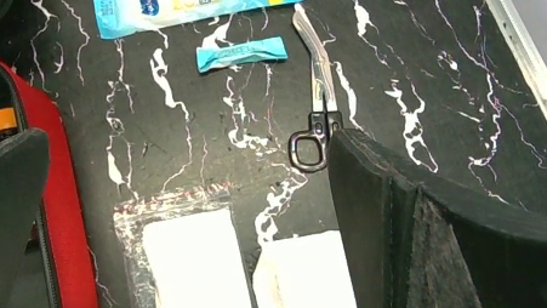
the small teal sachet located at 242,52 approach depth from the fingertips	0.189 metres
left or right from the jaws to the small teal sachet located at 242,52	right
